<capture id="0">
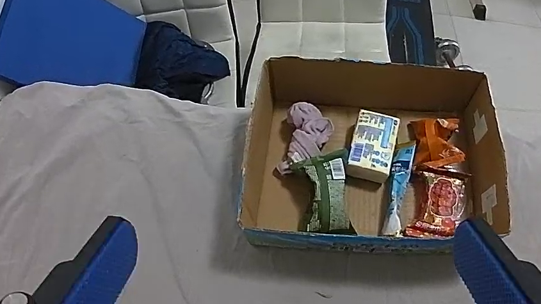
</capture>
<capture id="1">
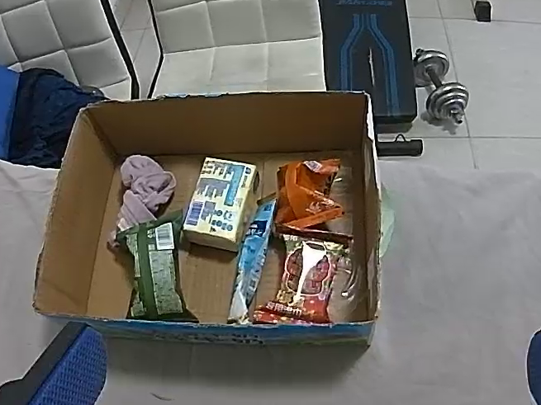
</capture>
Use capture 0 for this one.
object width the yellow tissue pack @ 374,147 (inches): 2.4
